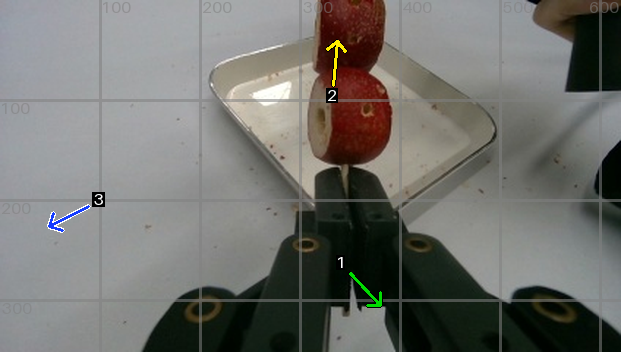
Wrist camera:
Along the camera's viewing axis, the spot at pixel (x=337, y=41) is 9.4 centimetres out.
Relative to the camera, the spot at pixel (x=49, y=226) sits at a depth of 14.5 centimetres.
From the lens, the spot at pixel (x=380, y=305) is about 7.8 centimetres away.
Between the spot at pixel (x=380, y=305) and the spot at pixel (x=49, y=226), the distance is 15.3 centimetres.
